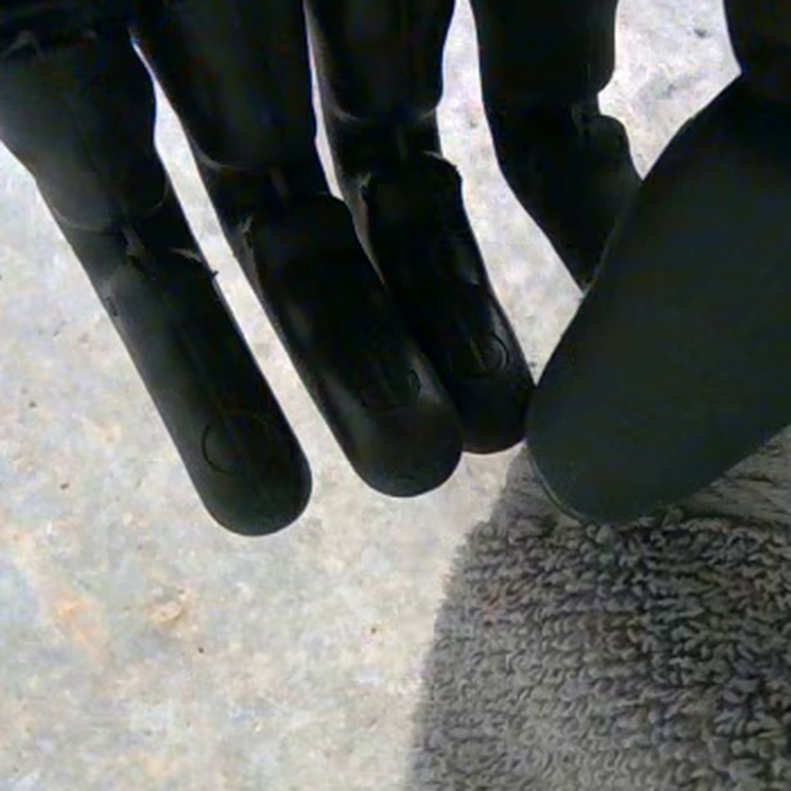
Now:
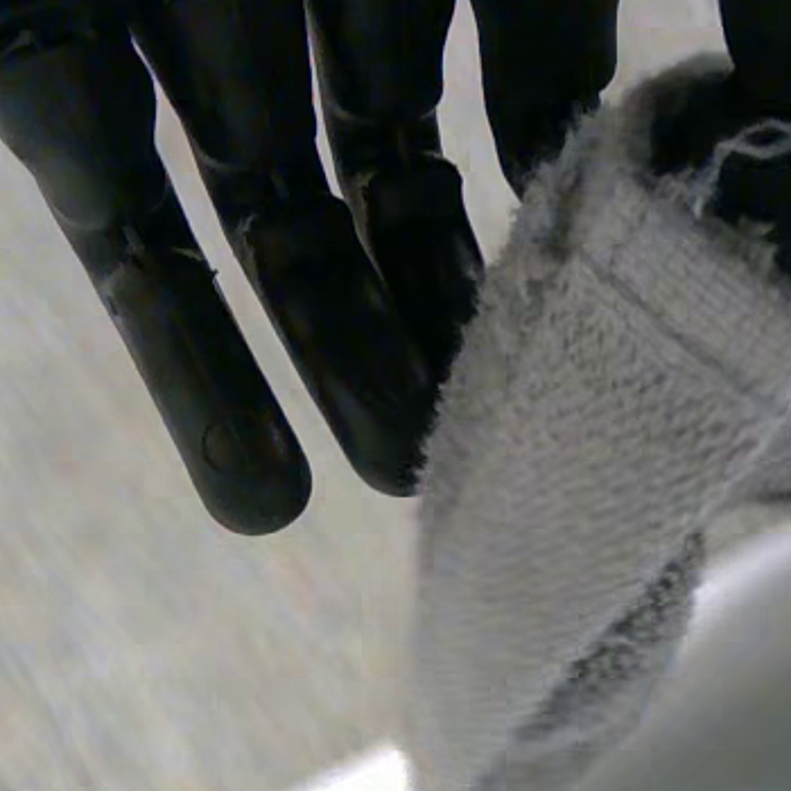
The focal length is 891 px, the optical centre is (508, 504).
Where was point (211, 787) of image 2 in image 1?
out of view
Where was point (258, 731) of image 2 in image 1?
out of view
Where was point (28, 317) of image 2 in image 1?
out of view
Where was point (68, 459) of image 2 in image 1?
out of view
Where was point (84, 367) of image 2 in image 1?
out of view
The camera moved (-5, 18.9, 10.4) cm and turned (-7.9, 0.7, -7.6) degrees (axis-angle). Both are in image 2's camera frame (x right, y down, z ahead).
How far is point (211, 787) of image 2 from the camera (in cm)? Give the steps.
Match in image 1: out of view, so can't triangulate
Estimated depth ≈ 56.5 cm
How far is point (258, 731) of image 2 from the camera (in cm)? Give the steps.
Match in image 1: out of view, so can't triangulate
Estimated depth ≈ 56.9 cm
